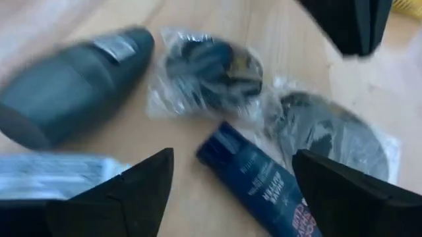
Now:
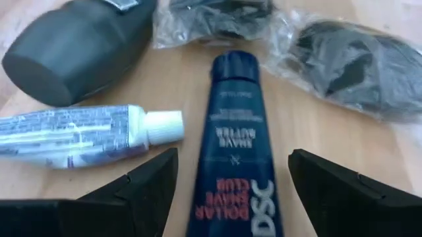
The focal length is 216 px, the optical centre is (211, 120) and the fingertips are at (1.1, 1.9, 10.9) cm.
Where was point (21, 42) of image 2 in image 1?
[7, 92]
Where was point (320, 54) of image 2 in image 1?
[292, 128]
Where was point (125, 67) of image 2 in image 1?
[110, 112]
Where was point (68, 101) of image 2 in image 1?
[46, 146]
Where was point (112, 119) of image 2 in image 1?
[86, 172]
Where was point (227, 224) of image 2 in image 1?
out of view
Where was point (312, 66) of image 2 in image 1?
[285, 137]
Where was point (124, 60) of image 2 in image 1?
[110, 106]
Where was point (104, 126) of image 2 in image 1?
[77, 178]
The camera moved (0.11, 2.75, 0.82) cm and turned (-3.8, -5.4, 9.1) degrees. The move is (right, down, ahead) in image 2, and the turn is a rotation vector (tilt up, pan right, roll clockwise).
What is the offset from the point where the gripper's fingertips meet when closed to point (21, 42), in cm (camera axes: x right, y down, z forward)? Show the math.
In image 1: (7, 92)
Lens distortion: small
With the camera's turn undone = (7, 92) rotated by (3.8, 5.4, -9.1) degrees = (39, 109)
Shift in y = 109 - 42 = 67 px
Pixels from centre = 109 - 120 = -11 px
Depth = (focal length * move down - pixels from centre * move ahead) / shift = (216 * 2.75 - (-11) * 0.82) / 67 = (594 - (-9.02)) / 67 = 603.02 / 67 = 9.0 cm
Right of the camera = (x - centre x) * depth / focal length = (21 - 211) * 9.0 / 216 = -7.9 cm
Down from the camera = (y - centre y) * depth / focal length = (42 - 120) * 9.0 / 216 = -3.2 cm
Offset = (right, down, depth) - fingertips = (-7.9, -3.2, 9.0) - (1.1, 1.9, 10.9) = (-9.0, -5.1, -1.9) cm
Between the fingers? no
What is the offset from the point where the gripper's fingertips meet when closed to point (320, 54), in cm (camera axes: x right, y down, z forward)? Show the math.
In image 1: (292, 128)
Lens distortion: small
With the camera's turn undone = (292, 128) rotated by (3.8, 5.4, -9.1) degrees = (315, 99)
Shift in y = 99 - 54 = 45 px
Pixels from centre = 99 - 120 = -21 px
Depth = (focal length * move down - pixels from centre * move ahead) / shift = (216 * 2.75 - (-21) * 0.82) / 45 = (594 - (-17.22)) / 45 = 611.22 / 45 = 13.6 cm
Right of the camera = (x - centre x) * depth / focal length = (320 - 211) * 13.6 / 216 = 6.9 cm
Down from the camera = (y - centre y) * depth / focal length = (54 - 120) * 13.6 / 216 = -4.2 cm
Offset = (right, down, depth) - fingertips = (6.9, -4.2, 13.6) - (1.1, 1.9, 10.9) = (5.8, -6.1, 2.7) cm
Between the fingers? no
